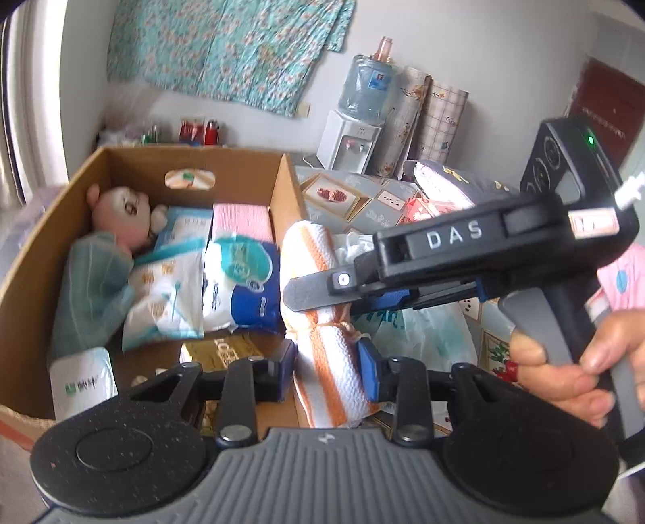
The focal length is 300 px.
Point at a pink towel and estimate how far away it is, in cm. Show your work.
Pixel: (242, 221)
Edges: (213, 221), (271, 225)
Size in the image = √((271 - 213)² + (225 - 221)²) = 58 px
True size ≈ 8.3 cm
Distance = focal length × true size / size in the image = 300 × 8.3 / 58 = 42.9 cm
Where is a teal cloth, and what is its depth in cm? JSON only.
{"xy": [89, 281], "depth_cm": 24.5}
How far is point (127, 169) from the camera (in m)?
0.359
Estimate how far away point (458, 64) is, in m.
1.584
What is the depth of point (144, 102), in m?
1.330
